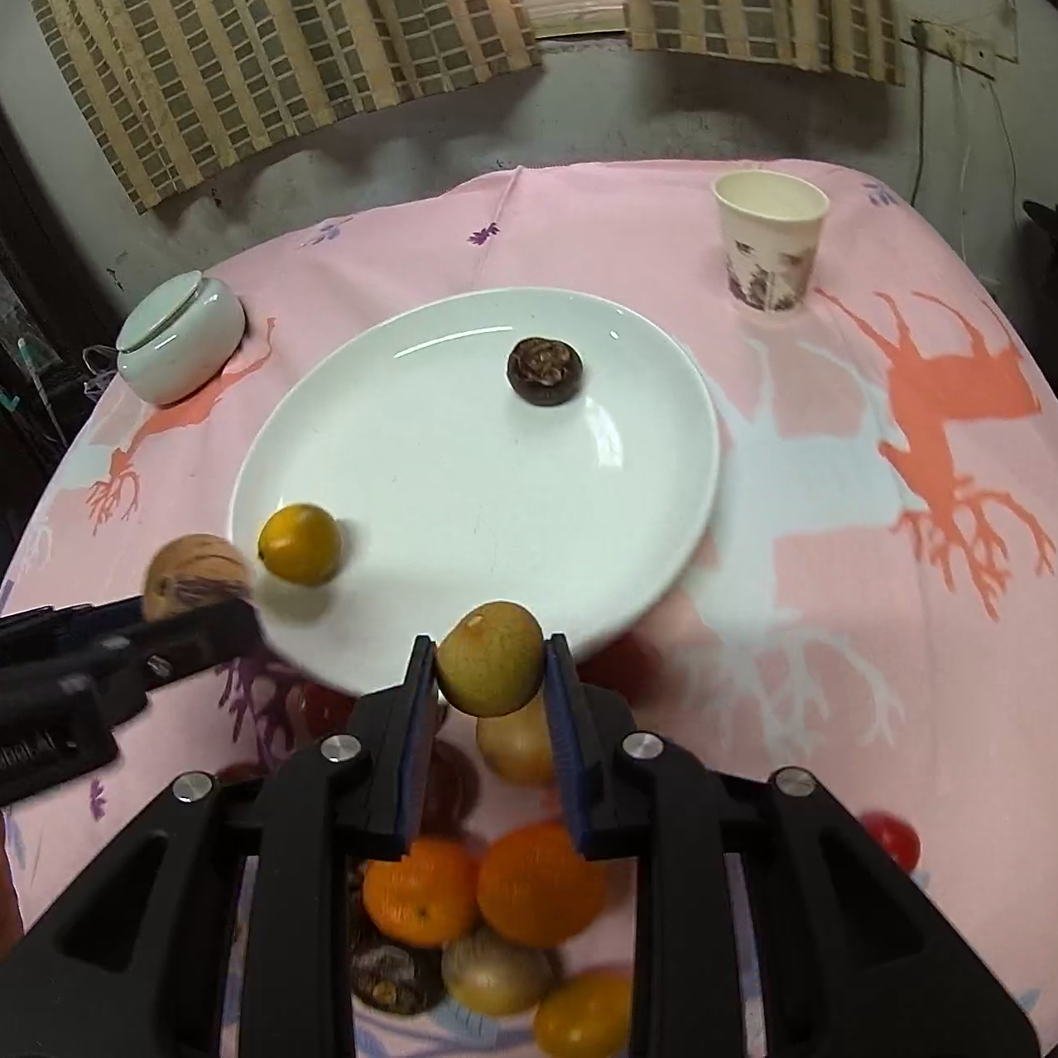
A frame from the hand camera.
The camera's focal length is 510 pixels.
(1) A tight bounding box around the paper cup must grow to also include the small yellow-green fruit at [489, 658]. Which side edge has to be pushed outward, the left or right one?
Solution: left
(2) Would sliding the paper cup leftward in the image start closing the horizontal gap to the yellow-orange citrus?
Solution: yes
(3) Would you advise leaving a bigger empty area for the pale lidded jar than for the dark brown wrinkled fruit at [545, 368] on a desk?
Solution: yes
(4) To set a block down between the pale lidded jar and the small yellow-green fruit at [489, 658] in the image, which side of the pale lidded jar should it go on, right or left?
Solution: right
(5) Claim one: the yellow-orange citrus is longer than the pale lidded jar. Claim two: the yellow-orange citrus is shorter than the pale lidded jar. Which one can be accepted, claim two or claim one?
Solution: claim two
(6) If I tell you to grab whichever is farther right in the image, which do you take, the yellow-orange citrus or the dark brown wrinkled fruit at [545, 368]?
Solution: the dark brown wrinkled fruit
